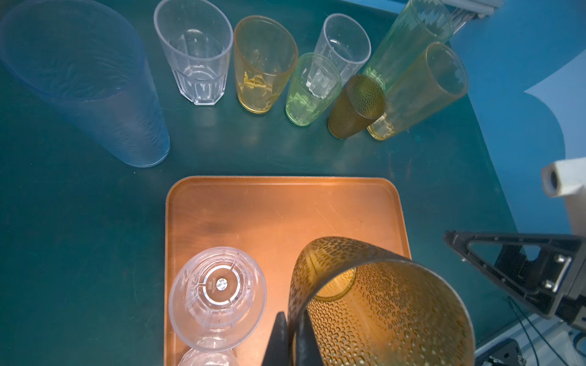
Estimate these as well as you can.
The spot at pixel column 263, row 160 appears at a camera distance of 32.2 cm.
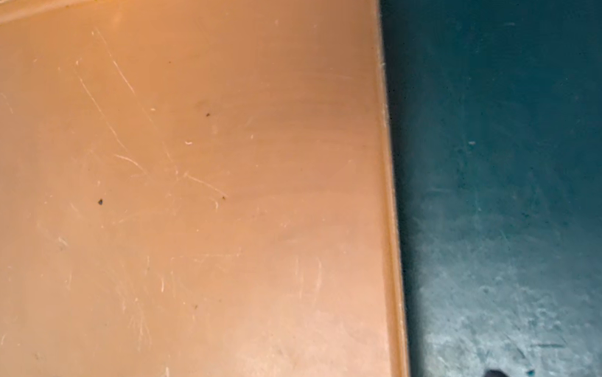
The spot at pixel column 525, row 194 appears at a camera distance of 18.0 cm.
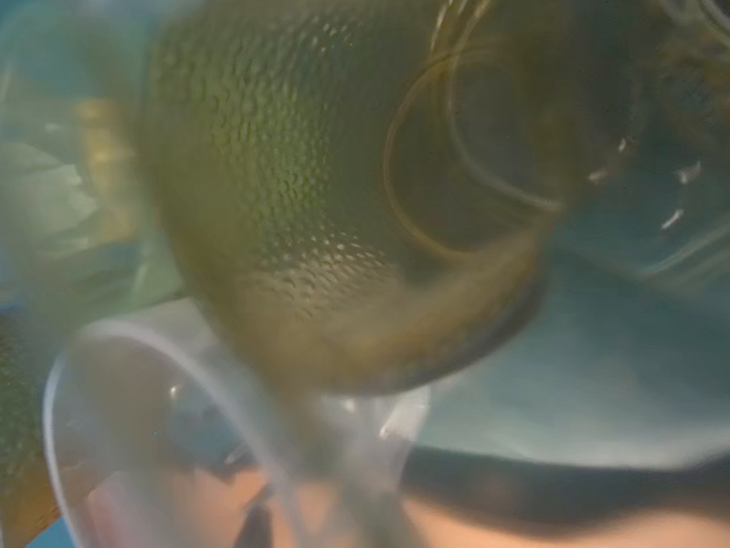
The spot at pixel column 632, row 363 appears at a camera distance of 13.0 cm.
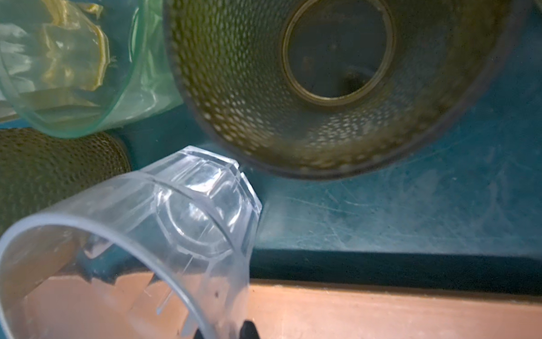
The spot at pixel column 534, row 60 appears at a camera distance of 12.7 cm.
